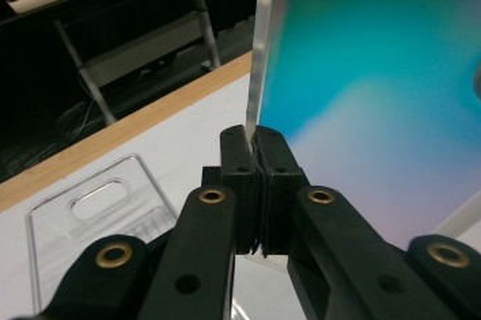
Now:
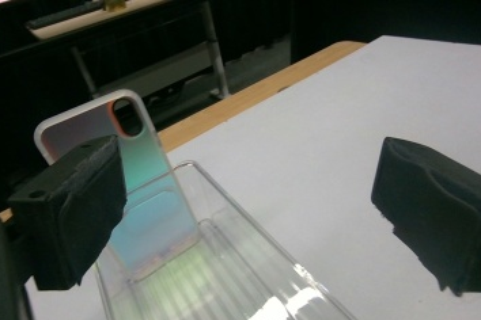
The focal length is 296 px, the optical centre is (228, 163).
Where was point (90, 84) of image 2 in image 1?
[76, 59]
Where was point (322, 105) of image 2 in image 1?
hidden
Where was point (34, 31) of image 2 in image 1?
[11, 4]
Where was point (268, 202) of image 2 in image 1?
hidden
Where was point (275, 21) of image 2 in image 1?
out of view
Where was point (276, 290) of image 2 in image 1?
hidden
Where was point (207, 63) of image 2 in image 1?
[197, 33]
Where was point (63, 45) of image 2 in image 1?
[39, 21]
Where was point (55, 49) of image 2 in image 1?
[31, 25]
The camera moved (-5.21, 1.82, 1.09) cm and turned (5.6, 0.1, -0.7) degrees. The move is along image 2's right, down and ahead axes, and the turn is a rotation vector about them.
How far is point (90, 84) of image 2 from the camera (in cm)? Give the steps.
Same point in image 1: (76, 59)
Lens distortion: small
Without the rotation = (76, 59) rotated by (-5.6, -0.1, 0.7) degrees = (81, 89)
Shift in x = 81 − 90 = -9 px, too small to triangulate
Depth by eye ≈ 141.9 cm
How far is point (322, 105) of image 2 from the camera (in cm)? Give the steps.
Same point in image 1: hidden, so can't triangulate
Depth by eye ≈ 42.5 cm
